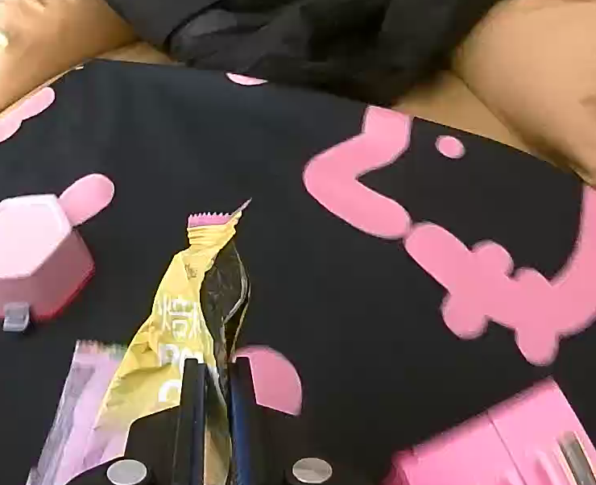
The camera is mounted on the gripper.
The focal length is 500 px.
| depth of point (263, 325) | 235 mm |
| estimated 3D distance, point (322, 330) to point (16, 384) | 150 mm |
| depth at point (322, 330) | 234 mm |
